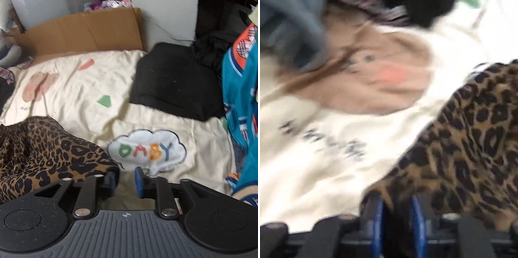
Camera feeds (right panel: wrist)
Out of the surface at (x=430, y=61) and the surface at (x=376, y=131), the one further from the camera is the surface at (x=430, y=61).
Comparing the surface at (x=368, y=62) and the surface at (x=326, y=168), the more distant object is the surface at (x=368, y=62).
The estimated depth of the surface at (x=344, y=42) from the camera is 0.420 metres.
